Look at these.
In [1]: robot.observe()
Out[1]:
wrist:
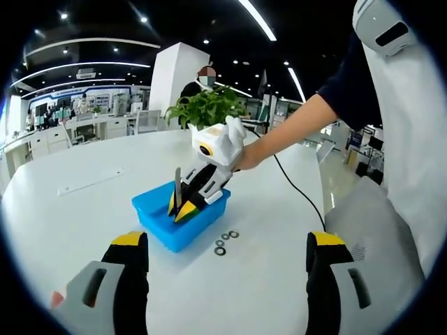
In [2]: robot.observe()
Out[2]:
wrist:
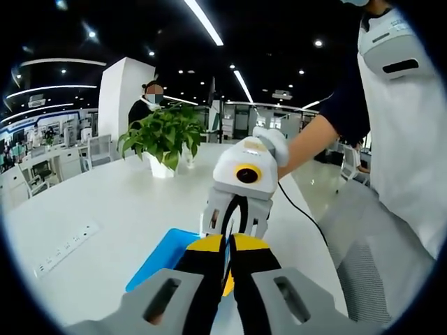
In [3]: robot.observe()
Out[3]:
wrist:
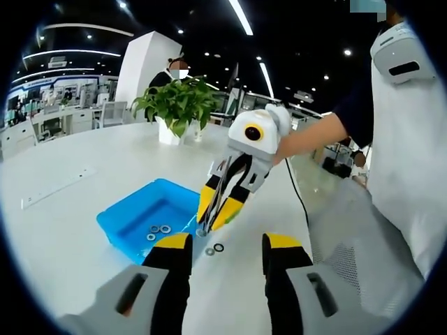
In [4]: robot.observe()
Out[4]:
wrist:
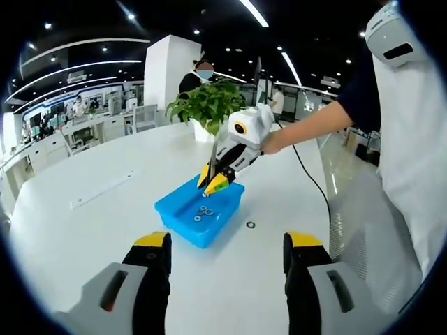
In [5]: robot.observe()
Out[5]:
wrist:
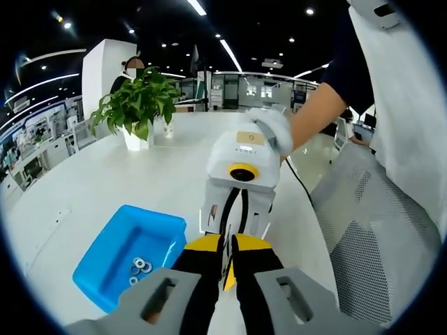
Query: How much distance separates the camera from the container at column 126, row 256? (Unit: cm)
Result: Roughly 16.0cm.
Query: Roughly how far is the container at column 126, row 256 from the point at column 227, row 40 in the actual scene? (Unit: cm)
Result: Roughly 461.9cm.
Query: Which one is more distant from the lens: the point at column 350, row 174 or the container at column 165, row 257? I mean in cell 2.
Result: The point at column 350, row 174.
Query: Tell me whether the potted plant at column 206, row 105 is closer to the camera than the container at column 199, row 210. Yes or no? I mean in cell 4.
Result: No.
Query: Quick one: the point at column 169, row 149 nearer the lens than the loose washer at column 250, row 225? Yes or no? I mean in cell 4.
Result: No.
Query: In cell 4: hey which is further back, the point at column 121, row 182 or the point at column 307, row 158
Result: The point at column 307, row 158.
